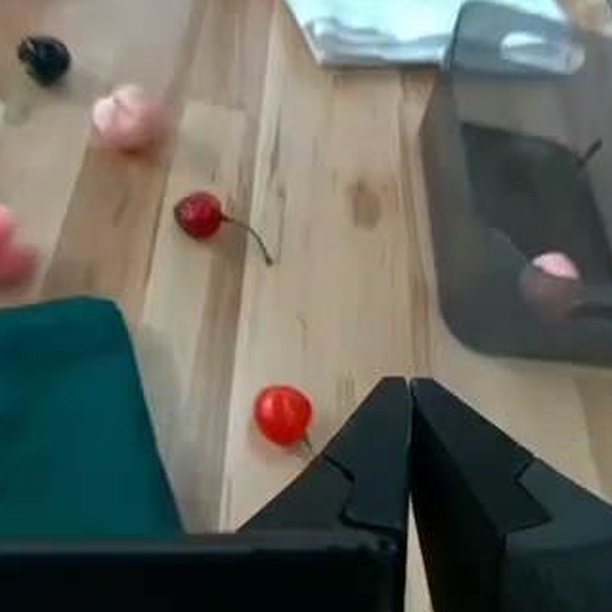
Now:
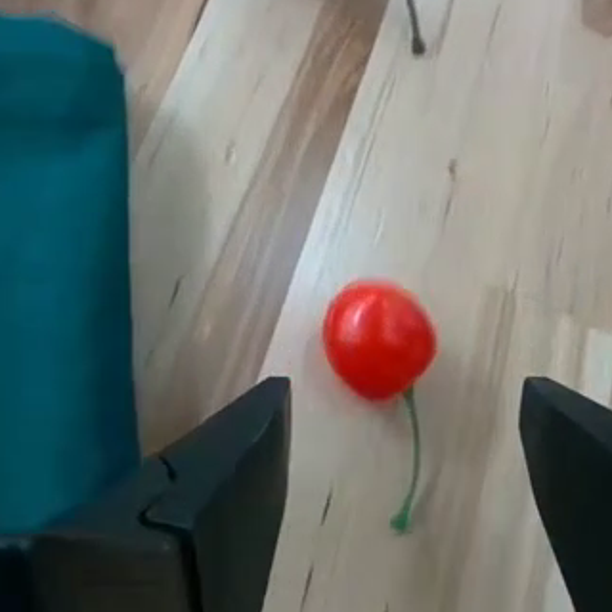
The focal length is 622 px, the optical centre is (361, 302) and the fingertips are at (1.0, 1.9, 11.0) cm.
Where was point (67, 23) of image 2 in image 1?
[87, 296]
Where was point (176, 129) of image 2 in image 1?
[152, 334]
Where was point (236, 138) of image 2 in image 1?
[183, 332]
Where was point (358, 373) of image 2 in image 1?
[275, 433]
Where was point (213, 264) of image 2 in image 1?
[187, 401]
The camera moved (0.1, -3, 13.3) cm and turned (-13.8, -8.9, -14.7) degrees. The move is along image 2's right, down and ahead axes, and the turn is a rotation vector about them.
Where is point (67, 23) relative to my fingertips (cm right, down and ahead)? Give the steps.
Match in image 1: (87, 296)
Lens distortion: small
Corrected for the turn = (87, 296) rotated by (13.8, 8.9, 14.7) degrees = (215, 91)
Disparity in x = 215 − 67 = 148 px
Pixels from centre = 215 − 361 = -146 px
Depth = (focal length × move right − pixels from centre × move ahead) / disparity = (622 × 0.1 − (-146) × 13.3) / 148 = (62.2 − (-1941.8)) / 148 = 2004 / 148 = 13.5 cm
Right of the camera = (x − centre x) × depth / focal length = (67 − 361) × 13.5 / 622 = -6.4 cm
Down from the camera = (y − centre y) × depth / focal length = (23 − 302) × 13.5 / 622 = -6.1 cm
Offset = (right, down, depth) − fingertips = (-6.4, -6.1, 13.5) − (1.0, 1.9, 11.0) = (-7.4, -8.0, 2.5) cm
Between the fingers? no
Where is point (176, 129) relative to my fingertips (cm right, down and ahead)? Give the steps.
Match in image 1: (152, 334)
Lens distortion: small
Corrected for the turn = (152, 334) rotated by (13.8, 8.9, 14.7) degrees = (268, 144)
Disparity in x = 268 − 176 = 92 px
Pixels from centre = 268 − 361 = -93 px
Depth = (focal length × move right − pixels from centre × move ahead) / disparity = (622 × 0.1 − (-93) × 13.3) / 92 = (62.2 − (-1236.9)) / 92 = 1299.1 / 92 = 14.1 cm
Right of the camera = (x − centre x) × depth / focal length = (176 − 361) × 14.1 / 622 = -4.2 cm
Down from the camera = (y − centre y) × depth / focal length = (129 − 302) × 14.1 / 622 = -3.9 cm
Offset = (right, down, depth) − fingertips = (-4.2, -3.9, 14.1) − (1.0, 1.9, 11.0) = (-5.2, -5.8, 3.1) cm
Between the fingers? no
